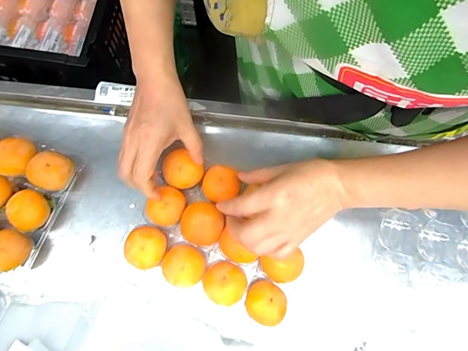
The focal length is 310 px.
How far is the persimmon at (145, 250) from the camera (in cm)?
37.4
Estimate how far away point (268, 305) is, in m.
0.340
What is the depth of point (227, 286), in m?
0.345
